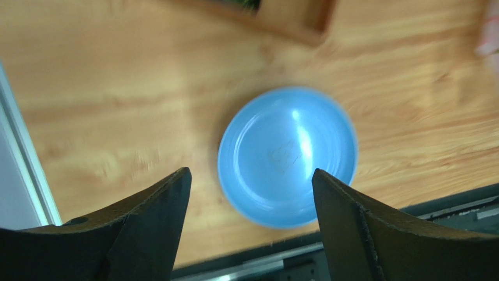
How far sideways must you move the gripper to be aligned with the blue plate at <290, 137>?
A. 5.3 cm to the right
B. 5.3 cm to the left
A
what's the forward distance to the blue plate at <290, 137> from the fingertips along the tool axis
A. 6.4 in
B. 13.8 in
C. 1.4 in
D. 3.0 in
A
